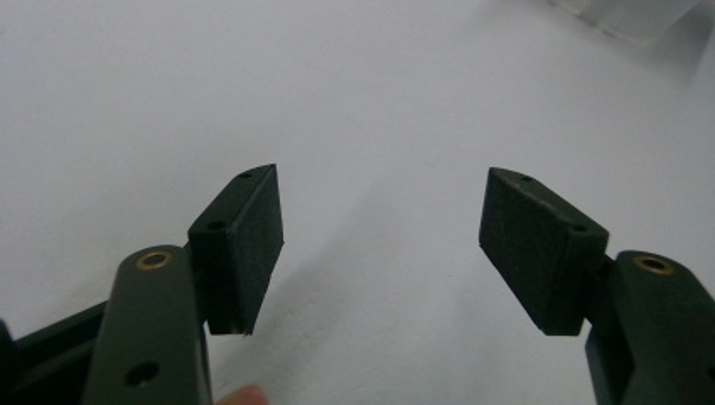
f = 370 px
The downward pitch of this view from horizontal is 55°.
